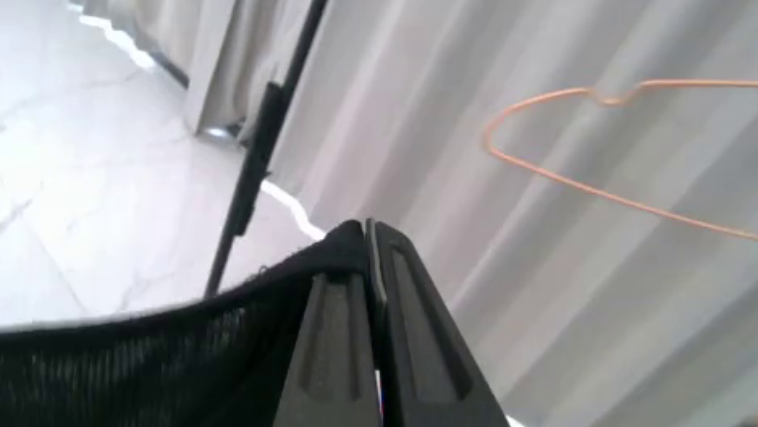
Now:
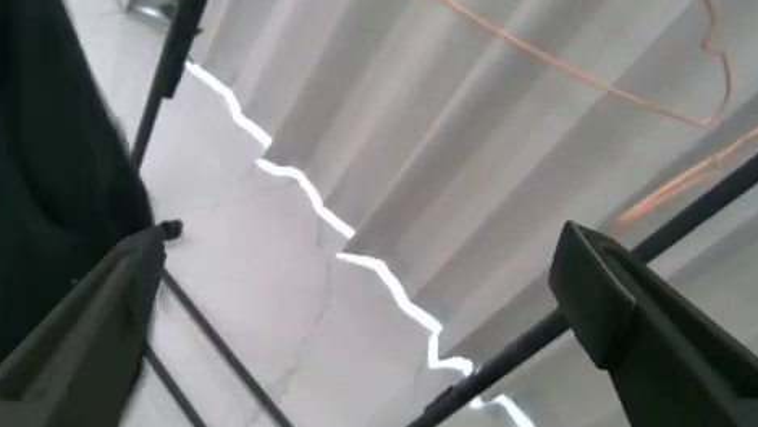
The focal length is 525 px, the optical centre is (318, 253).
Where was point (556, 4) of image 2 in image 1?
[624, 102]
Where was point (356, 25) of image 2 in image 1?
[416, 133]
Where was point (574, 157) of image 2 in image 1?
[664, 254]
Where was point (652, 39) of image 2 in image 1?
[736, 130]
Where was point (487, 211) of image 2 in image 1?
[572, 312]
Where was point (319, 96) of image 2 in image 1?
[383, 202]
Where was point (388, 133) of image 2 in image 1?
[457, 235]
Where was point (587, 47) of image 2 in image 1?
[664, 142]
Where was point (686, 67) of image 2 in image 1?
out of view
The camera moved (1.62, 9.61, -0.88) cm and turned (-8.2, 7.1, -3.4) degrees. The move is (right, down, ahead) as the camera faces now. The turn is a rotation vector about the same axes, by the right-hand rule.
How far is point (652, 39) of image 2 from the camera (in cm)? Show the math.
Match in image 1: (736, 130)
Lens distortion: too large to triangulate
Estimated depth ≈ 102.2 cm
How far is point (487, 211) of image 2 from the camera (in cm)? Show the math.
Match in image 1: (572, 312)
Lens distortion: small
With the camera's turn undone = (572, 312) rotated by (8.2, -7.1, 3.4) degrees = (493, 248)
Parallax in y = 248 - 211 = 37 px
Pixels from centre = 248 - 253 = -5 px
Depth = (focal length × move down - pixels from centre × move ahead) / parallax = (525 × 9.61 - (-5) × (-0.88)) / 37 = (5045.25 - 4.4) / 37 = 5040.85 / 37 = 136.2 cm
